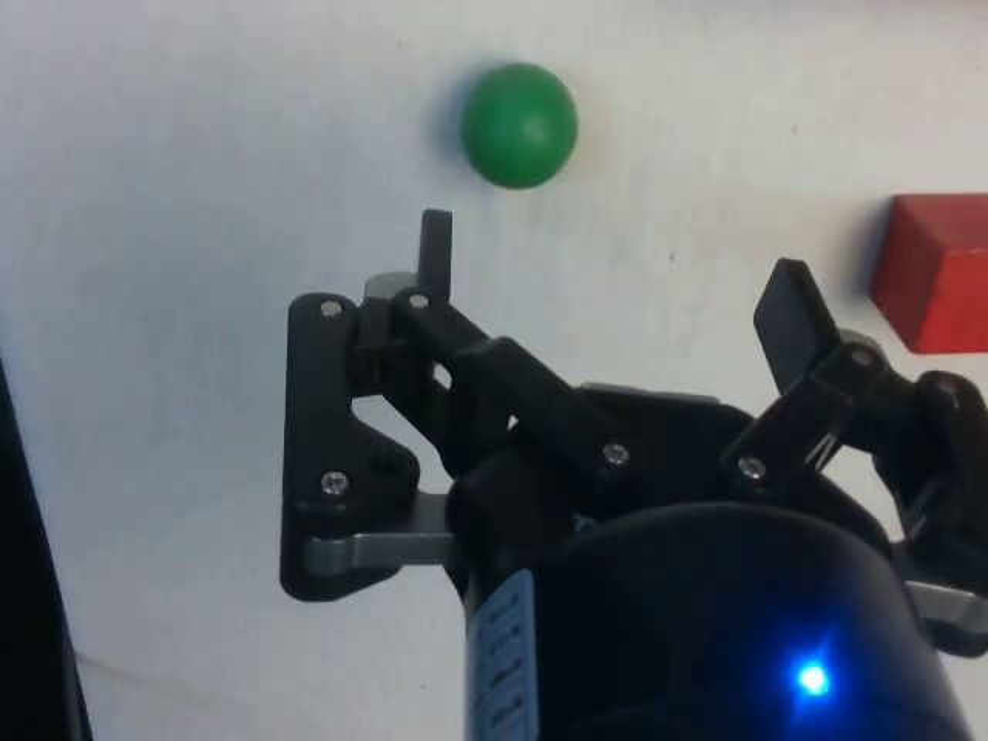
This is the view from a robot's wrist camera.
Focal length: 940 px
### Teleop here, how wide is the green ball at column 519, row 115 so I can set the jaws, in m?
Approx. 0.041m.

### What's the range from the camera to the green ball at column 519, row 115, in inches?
Approx. 12.9in.

